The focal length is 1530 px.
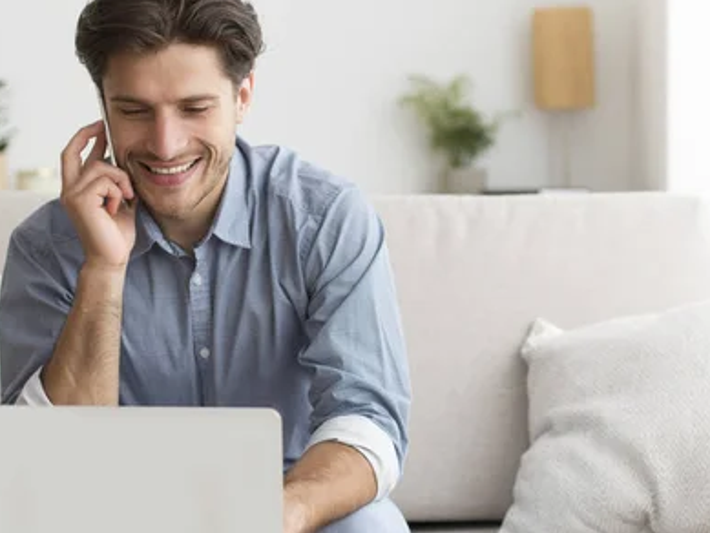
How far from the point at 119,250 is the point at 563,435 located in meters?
0.84

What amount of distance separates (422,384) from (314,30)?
6.00 feet

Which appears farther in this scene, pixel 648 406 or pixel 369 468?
pixel 648 406

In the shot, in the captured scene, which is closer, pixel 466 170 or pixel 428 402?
pixel 428 402

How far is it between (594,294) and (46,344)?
3.40 feet

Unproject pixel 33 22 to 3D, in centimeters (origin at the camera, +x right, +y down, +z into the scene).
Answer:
(-89, -68, 429)

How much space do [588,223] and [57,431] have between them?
5.54 ft

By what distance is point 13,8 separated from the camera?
4.28 metres

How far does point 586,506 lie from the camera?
2.38 meters

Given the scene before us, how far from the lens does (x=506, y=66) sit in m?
4.25

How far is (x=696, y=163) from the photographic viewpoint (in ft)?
11.9

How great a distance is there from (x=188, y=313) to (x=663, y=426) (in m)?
0.78

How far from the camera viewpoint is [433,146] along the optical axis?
4220mm

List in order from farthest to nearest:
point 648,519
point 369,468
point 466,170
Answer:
point 466,170, point 648,519, point 369,468

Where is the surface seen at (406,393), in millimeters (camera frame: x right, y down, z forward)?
(68, 168, 2030)

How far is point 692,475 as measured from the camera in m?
2.36

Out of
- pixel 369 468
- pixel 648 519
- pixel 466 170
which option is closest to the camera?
pixel 369 468

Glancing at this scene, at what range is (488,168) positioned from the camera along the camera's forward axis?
4258 millimetres

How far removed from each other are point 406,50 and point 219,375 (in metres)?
2.27

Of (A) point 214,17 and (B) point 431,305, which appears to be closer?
(A) point 214,17

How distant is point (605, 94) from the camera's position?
4223mm

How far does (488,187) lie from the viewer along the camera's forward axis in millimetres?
4250

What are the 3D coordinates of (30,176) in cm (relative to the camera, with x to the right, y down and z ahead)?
(-86, -24, 410)
